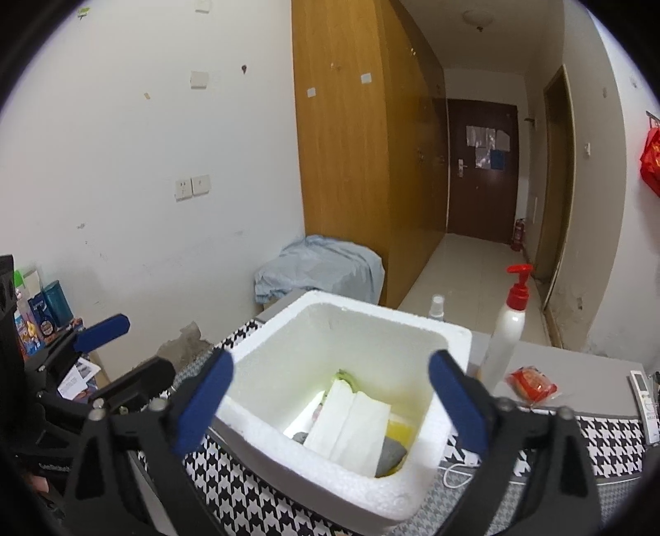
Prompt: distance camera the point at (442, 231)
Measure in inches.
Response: Close to 121 in.

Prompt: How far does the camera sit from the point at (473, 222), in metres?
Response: Roughly 3.15 m.

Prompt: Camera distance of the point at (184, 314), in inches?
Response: Close to 40 in.

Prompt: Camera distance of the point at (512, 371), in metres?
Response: Roughly 0.32 m from the viewpoint.

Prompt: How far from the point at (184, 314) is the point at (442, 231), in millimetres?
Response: Around 3094 mm, point to point.

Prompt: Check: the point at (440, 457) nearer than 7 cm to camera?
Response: Nope

